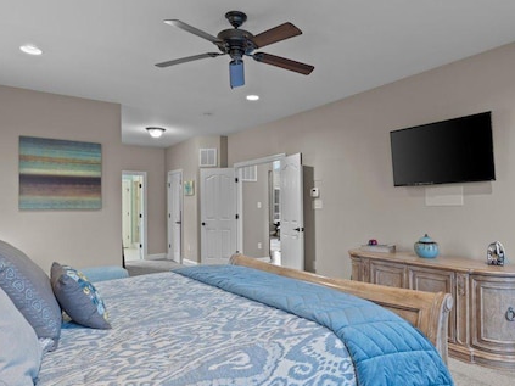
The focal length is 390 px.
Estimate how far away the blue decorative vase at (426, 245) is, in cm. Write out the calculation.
Edges: (413, 247), (439, 247)
Physical size ≈ 23.9 cm
Size in the image = 439 − 413 = 26 px
Depth = focal length × physical size ÷ size in the image = 390 × 23.9 ÷ 26 = 358.5 cm
